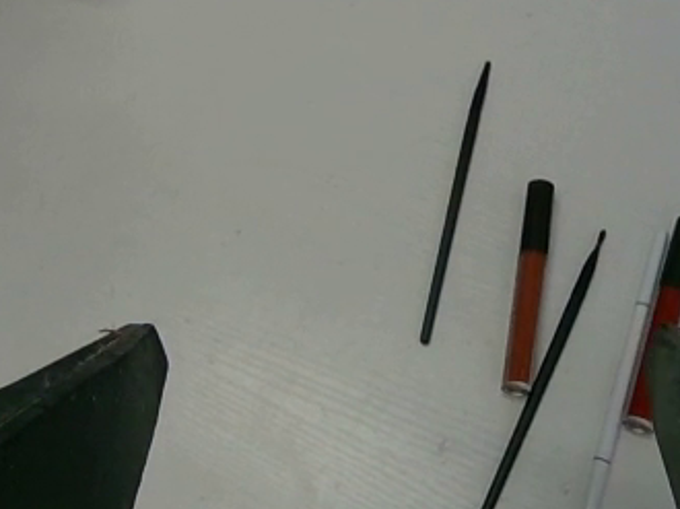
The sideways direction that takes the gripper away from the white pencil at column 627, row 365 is left.
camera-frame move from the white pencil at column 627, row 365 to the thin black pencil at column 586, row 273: 0.014 meters left, 0.039 meters up and 0.020 meters forward
